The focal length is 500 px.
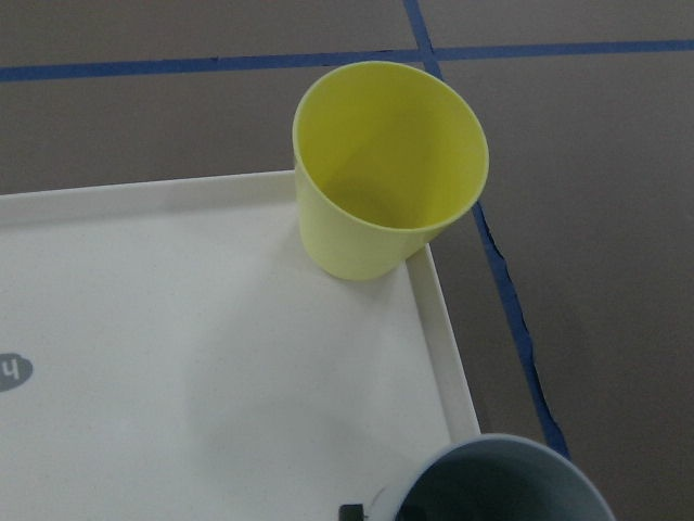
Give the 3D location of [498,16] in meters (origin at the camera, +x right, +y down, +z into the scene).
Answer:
(0.104, -0.171, 0.350)

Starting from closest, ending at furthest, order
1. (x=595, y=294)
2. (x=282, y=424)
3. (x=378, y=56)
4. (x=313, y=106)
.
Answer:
(x=313, y=106) < (x=282, y=424) < (x=595, y=294) < (x=378, y=56)

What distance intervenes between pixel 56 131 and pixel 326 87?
15.5 cm

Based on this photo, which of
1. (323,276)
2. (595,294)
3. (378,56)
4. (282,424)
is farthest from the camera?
(378,56)

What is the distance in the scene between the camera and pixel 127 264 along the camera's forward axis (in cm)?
24.2

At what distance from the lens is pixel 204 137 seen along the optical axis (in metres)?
0.275

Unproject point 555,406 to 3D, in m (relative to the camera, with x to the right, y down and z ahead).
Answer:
(0.105, 0.072, 0.254)

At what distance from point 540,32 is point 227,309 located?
11.33 inches

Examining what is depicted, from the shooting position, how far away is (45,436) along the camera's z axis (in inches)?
8.24

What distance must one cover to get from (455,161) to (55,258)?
0.191 meters

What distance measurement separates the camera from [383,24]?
1.078 feet

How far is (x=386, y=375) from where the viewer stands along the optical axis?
24.4 centimetres

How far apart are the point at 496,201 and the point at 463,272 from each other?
0.052 metres

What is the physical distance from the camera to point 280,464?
221 mm

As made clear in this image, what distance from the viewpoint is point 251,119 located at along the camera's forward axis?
0.285 metres

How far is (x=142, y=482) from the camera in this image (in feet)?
0.688

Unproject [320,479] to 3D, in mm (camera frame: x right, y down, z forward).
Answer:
(-12, 95, 222)

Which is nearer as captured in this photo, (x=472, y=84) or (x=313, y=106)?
(x=313, y=106)

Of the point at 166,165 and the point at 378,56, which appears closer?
the point at 166,165

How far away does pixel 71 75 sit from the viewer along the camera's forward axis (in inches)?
10.83

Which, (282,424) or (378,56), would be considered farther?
(378,56)

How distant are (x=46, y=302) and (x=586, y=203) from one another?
11.64 inches

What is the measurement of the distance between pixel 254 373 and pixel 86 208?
11.4 centimetres
